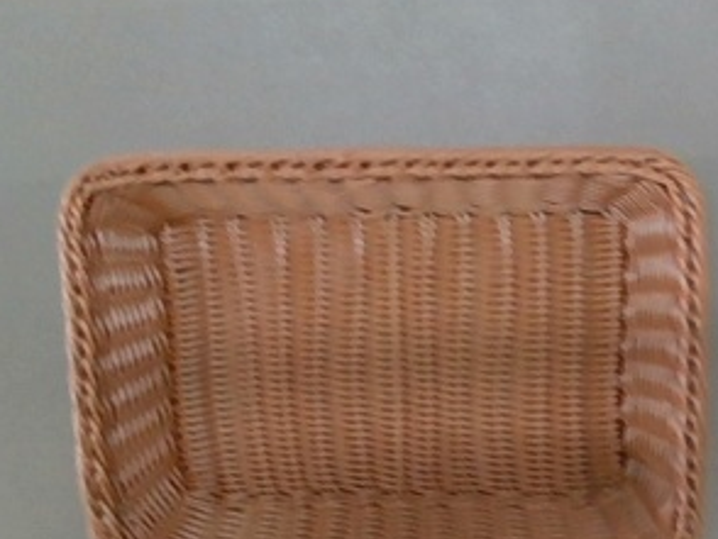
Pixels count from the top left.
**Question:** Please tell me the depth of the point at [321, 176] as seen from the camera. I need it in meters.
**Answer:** roughly 0.505 meters

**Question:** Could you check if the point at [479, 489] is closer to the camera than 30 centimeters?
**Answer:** no

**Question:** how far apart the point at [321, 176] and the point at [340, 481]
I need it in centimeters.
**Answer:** roughly 19.3 centimeters

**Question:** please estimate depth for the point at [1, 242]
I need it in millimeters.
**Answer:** roughly 584 millimeters

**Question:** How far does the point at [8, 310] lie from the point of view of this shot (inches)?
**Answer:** roughly 23.2 inches

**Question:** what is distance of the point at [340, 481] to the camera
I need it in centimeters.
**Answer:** roughly 57.9 centimeters

